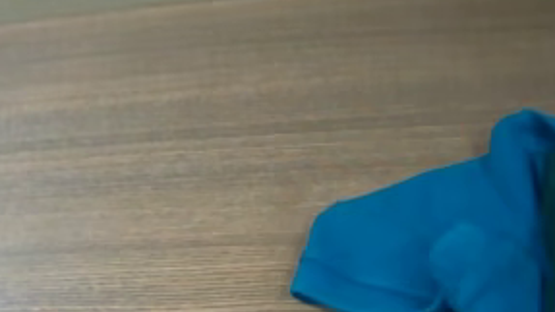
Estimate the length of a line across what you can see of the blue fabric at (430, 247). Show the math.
Actual span ≈ 11.4 cm
Edge pixels: (313, 227), (546, 268)
Span in the image = √((546 - 313)² + (268 - 227)²) = 237 px
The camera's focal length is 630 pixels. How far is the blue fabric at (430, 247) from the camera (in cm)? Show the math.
Depth = focal length × actual span / span in the image = 630 × 11.4 / 237 = 30.3 cm
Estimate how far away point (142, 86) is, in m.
0.507
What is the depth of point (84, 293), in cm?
33.2
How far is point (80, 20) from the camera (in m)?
0.639
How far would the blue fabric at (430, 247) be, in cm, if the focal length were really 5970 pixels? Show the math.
Depth = focal length × actual span / span in the image = 5970 × 11.4 / 237 = 287.2 cm
